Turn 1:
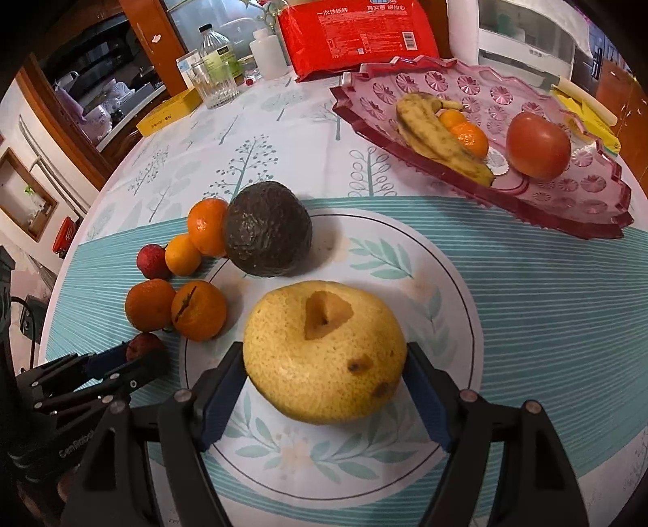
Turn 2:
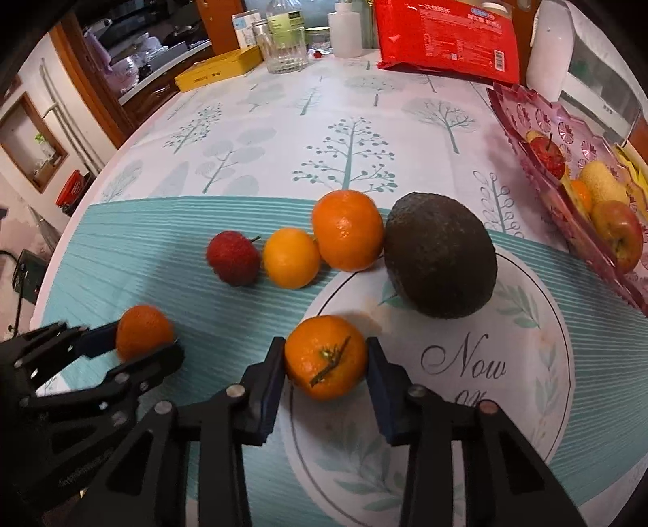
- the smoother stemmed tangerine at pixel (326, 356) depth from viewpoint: 9.3 cm.
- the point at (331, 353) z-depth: 9.4 cm.
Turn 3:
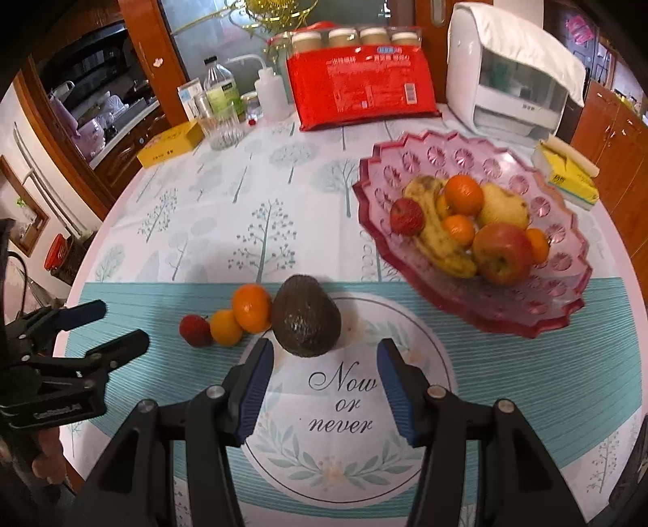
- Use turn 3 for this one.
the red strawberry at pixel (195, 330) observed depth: 21.0 cm.
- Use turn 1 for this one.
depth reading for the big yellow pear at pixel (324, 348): 8.5 cm.
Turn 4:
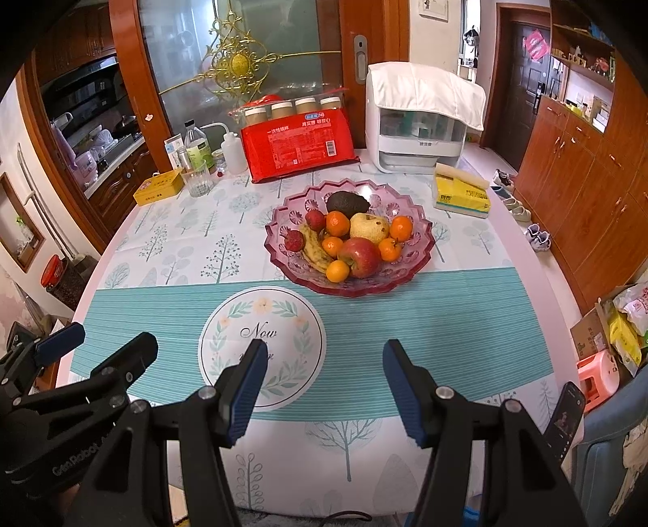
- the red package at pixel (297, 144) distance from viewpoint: 55.8 cm.
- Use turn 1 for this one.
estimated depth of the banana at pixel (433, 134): 14.4 cm.
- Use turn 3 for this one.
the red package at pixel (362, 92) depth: 34.8 cm.
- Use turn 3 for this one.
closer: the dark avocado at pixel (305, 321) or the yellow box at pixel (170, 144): The dark avocado.
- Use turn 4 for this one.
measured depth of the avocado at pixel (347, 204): 42.4 cm.
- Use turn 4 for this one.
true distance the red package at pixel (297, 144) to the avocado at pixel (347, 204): 27.0 cm.
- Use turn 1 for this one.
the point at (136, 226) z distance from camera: 24.6 cm.
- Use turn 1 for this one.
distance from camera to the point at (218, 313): 14.4 cm.
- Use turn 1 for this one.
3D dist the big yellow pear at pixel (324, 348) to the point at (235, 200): 10.9 cm.
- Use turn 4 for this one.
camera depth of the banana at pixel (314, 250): 39.2 cm.
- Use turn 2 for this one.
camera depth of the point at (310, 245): 12.9 cm.
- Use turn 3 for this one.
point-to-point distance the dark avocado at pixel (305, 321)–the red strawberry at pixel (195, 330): 11.5 cm.
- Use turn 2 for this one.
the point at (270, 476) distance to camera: 10.4 cm.
